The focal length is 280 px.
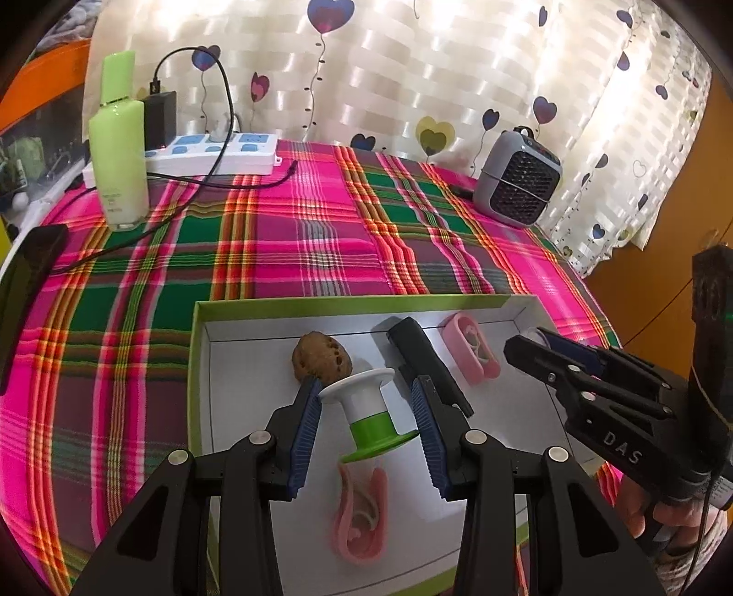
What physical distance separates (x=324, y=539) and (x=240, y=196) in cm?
26.9

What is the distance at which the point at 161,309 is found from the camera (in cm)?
14.2

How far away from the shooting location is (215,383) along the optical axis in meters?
0.128

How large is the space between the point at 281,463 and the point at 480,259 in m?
0.269

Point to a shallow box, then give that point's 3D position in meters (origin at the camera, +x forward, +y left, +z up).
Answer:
[202, 321], at (0.121, 0.080, -0.005)

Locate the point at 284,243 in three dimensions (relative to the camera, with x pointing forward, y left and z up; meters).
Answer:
(0.207, 0.063, 0.052)

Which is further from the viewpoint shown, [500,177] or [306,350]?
[500,177]

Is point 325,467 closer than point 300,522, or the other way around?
point 300,522

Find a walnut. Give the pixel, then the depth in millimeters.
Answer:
[321,360], 130 millimeters

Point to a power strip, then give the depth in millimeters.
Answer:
[212,152], 229 millimeters

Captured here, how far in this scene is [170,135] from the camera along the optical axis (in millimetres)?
219

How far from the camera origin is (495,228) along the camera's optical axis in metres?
0.346

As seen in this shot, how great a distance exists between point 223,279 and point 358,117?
0.349m

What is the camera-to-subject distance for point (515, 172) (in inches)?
11.62

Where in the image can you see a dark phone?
(28,284)

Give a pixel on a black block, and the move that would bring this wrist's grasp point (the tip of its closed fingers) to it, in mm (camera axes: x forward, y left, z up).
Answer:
[426, 362], offset (16, -33, 7)

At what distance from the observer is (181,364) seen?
0.128 meters

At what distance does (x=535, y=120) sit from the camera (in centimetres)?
42.1

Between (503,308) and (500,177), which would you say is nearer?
(503,308)

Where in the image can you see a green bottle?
(119, 142)

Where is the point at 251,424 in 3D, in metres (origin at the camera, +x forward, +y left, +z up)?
(0.123, 0.057, -0.056)

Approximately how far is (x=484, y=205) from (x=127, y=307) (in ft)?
1.327

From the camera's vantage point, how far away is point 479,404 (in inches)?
6.57
